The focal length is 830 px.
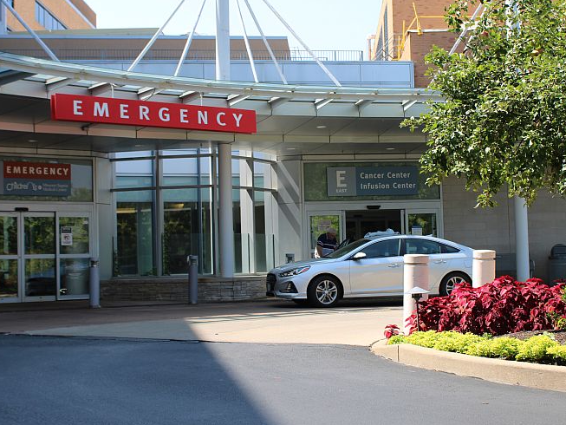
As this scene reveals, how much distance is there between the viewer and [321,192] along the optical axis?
937 inches

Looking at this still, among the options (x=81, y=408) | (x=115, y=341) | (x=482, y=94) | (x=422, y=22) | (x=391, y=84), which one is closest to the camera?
(x=81, y=408)

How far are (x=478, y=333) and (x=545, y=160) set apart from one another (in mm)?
2520

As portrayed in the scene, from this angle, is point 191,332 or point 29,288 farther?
point 29,288

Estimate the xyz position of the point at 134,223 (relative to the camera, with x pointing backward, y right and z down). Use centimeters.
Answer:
(-2330, -408, 30)

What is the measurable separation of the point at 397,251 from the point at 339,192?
6.50 m

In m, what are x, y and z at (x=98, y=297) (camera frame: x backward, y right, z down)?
(-19.15, -4.16, 1.93)

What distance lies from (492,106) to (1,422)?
542cm

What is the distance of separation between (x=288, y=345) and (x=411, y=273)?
6.20 feet

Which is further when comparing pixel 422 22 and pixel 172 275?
pixel 422 22

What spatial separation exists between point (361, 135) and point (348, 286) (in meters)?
6.21

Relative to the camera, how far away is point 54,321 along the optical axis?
49.9ft

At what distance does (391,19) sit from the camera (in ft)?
139

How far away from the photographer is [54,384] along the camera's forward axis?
8107 millimetres

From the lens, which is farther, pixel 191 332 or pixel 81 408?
pixel 191 332

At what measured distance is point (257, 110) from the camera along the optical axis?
63.4ft

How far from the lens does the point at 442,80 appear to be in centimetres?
923

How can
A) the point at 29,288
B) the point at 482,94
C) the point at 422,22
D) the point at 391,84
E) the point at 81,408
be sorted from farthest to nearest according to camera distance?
the point at 422,22, the point at 391,84, the point at 29,288, the point at 482,94, the point at 81,408

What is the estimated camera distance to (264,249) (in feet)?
77.0

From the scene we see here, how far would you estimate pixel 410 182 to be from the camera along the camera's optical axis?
2389cm

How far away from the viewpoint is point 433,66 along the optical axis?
33.7 ft

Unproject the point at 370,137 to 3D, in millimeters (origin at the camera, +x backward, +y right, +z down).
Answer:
(-22330, 2356, -2018)

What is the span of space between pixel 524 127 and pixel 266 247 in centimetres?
1549
